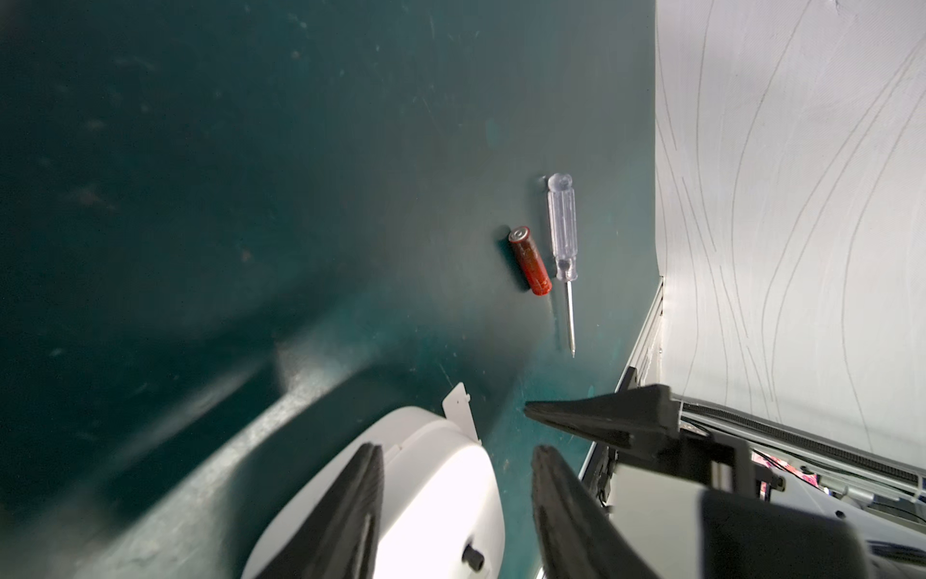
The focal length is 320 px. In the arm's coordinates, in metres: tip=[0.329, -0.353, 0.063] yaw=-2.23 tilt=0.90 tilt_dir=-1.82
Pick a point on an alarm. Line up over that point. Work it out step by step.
Alarm: at (430, 481)
Going straight down, the gripper lands at: (362, 405)
Gap right in the image: about 0.001 m
Gap up in the image: about -0.013 m
Image right, in the arm's axes = (cos(yaw), sin(yaw)) = (cos(-2.23), sin(-2.23)) = (-0.612, -0.790)
Image up, in the arm's axes = (-sin(yaw), cos(yaw)) = (0.790, -0.612)
Move = gap right * image right + gap up * image up = 0.001 * (-0.612, -0.790) + (-0.013) * (0.790, -0.612) = (-0.011, 0.007) m
Goal = tip + move = (0.329, -0.353) + (-0.011, 0.007) = (0.318, -0.346) m
Distance to move = sqrt((-0.011)^2 + 0.007^2) = 0.013 m
Lined up before moving (within 0.02 m)? 0.013 < 0.02, so yes
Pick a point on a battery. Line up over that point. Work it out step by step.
Battery: at (530, 260)
Going straight down, the gripper lands at: (362, 405)
Gap right in the image: about 0.113 m
Gap up in the image: about 0.046 m
Image right, in the arm's axes = (cos(yaw), sin(yaw)) = (cos(-2.23), sin(-2.23)) = (-0.612, -0.790)
Image up, in the arm's axes = (-sin(yaw), cos(yaw)) = (0.790, -0.612)
Move = gap right * image right + gap up * image up = 0.113 * (-0.612, -0.790) + 0.046 * (0.790, -0.612) = (-0.033, -0.117) m
Goal = tip + move = (0.329, -0.353) + (-0.033, -0.117) = (0.296, -0.470) m
Distance to move = sqrt((-0.033)^2 + (-0.117)^2) = 0.122 m
Lined up before moving (within 0.02 m)? 0.122 >= 0.02, so no
